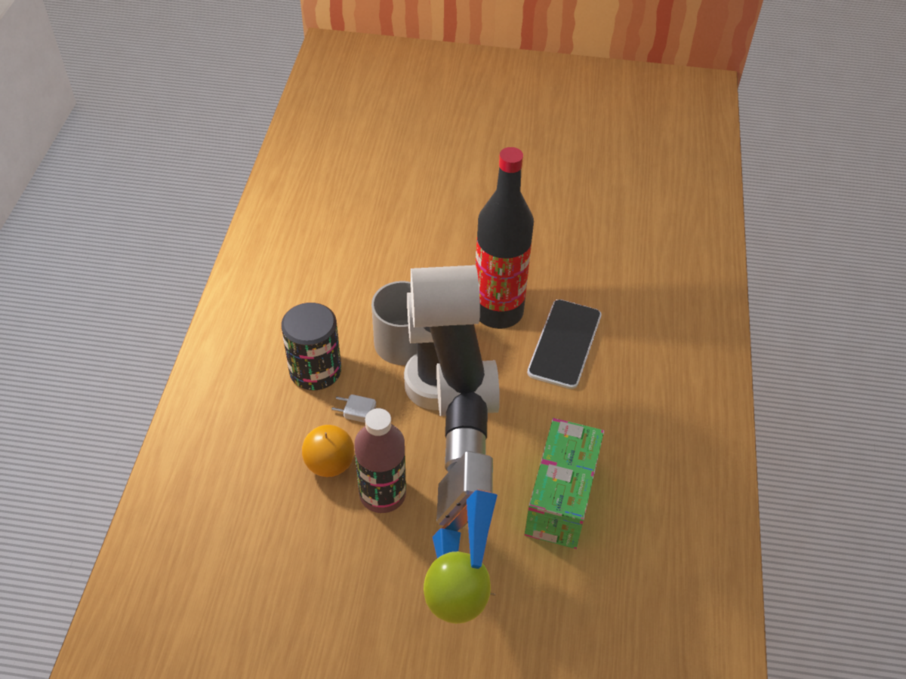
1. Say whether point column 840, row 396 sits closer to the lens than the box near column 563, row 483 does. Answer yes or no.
No.
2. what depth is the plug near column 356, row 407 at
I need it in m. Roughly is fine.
Around 1.4 m.
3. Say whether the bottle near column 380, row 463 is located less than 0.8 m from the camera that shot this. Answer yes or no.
No.
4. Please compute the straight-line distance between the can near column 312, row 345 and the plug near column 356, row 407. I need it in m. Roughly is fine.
Around 0.1 m.
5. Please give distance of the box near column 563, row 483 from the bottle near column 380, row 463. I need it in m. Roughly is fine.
Around 0.2 m.
